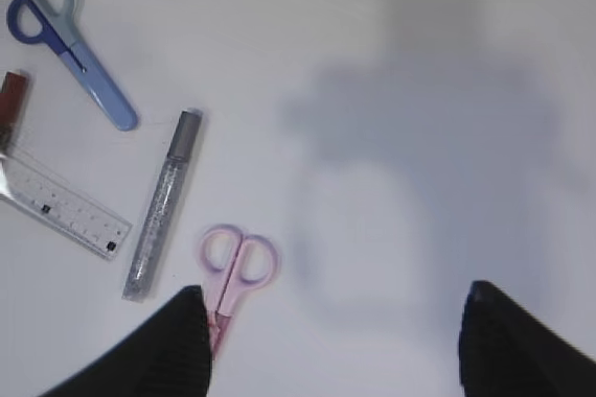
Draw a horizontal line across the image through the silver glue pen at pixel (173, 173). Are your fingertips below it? Yes.
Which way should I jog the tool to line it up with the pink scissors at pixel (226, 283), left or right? Relative to my fingers, the pink scissors at pixel (226, 283) is on my left.
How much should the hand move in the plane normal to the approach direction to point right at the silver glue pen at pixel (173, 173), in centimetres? In the gripper's frame, pointing the fingers straight at the silver glue pen at pixel (173, 173) calls for a shift of 10.0 centimetres left and 5.5 centimetres down.
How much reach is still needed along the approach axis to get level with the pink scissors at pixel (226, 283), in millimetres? Along where the gripper points, the separation between its tips and the pink scissors at pixel (226, 283) is 182 millimetres.
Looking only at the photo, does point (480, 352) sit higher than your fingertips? No.
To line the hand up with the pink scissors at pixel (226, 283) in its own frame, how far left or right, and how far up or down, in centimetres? To center the pink scissors at pixel (226, 283) on the tool axis, the gripper moves 6.6 centimetres left and 12.1 centimetres down.
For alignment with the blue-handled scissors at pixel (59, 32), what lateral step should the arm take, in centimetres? The lateral offset of the blue-handled scissors at pixel (59, 32) from the gripper fingertips is 17.9 centimetres left.
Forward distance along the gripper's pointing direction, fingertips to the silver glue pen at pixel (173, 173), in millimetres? Counting only the direction the gripper points, the silver glue pen at pixel (173, 173) is ahead of the jaw tips by 212 millimetres.
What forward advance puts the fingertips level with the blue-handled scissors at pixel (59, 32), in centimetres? The forward offset of the blue-handled scissors at pixel (59, 32) from the gripper's fingertips along the gripper's pointing direction is 26.7 centimetres.
